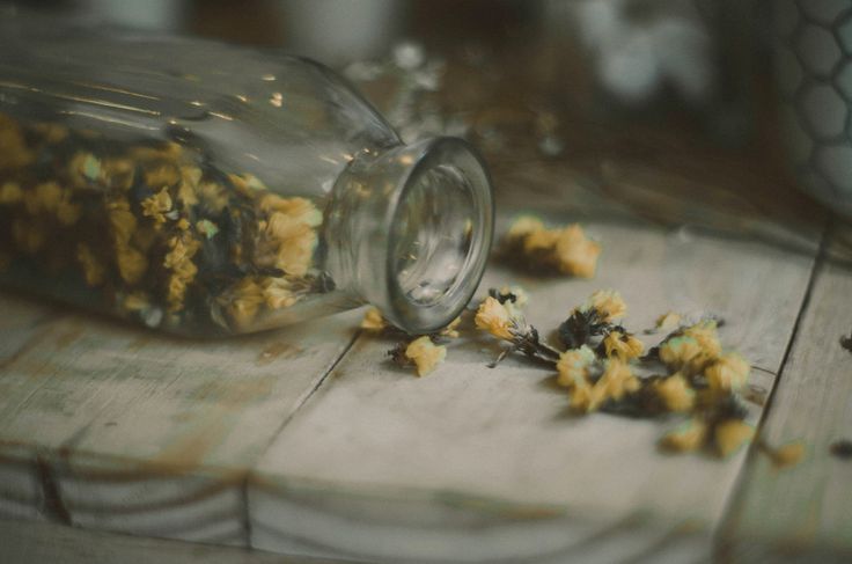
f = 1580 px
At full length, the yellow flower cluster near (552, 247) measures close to 2.0 centimeters.
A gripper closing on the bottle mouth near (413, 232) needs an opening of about 3.6 centimeters.
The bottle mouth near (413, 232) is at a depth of 31.6 centimeters.
